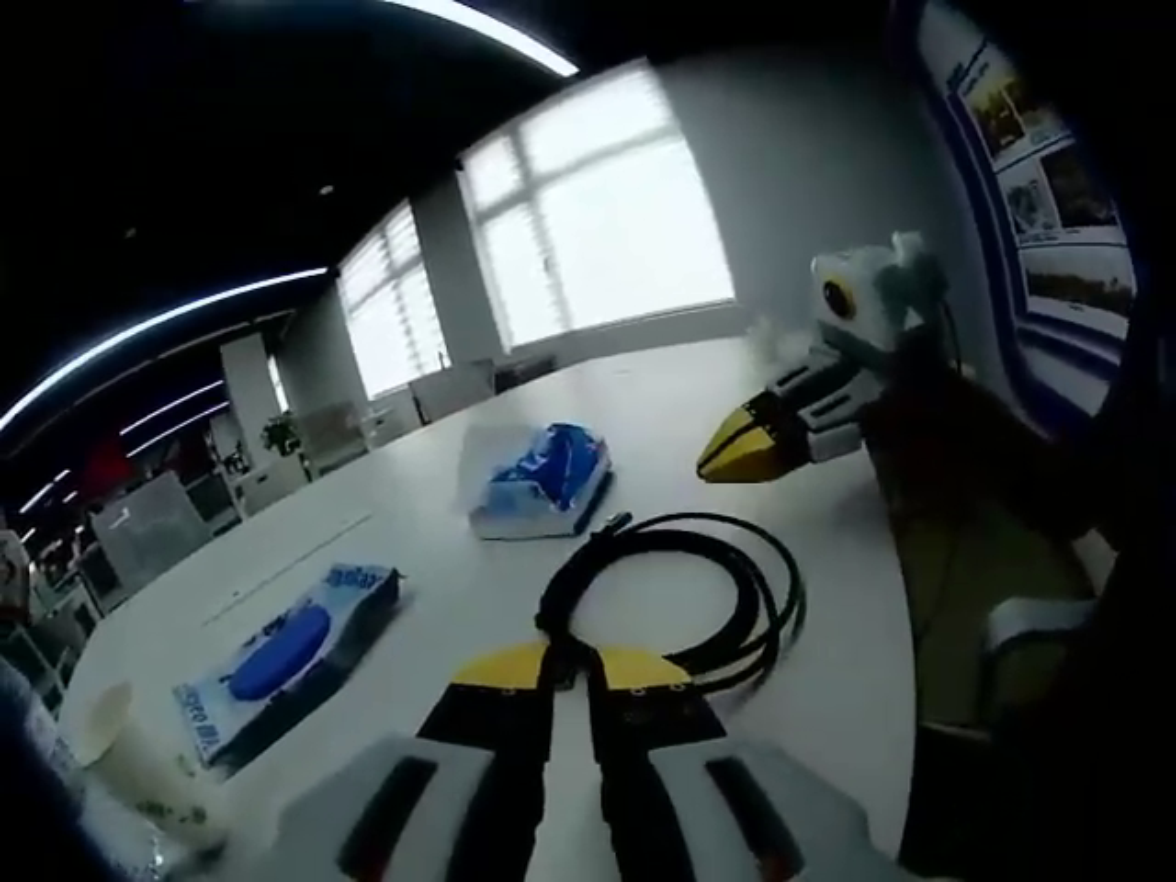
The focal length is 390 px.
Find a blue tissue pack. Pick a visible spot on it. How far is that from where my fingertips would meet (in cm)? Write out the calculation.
Where the fingertips would meet: at (573, 617), depth ≈ 12.4 cm
Blue tissue pack: at (544, 495), depth ≈ 30.2 cm
Forward = object depth − fingertip depth = 30.2 − 12.4 = 17.8 cm
Right of the fingertips ≈ -2.5 cm
Down from the fingertips ≈ -2.9 cm
Total distance = √(forward² + right² + down²) = √(17.8² + (-2.5)² + (-2.9)²) = 18.2 cm
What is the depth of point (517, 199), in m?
2.31
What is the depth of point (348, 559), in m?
0.36
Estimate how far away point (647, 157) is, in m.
1.75
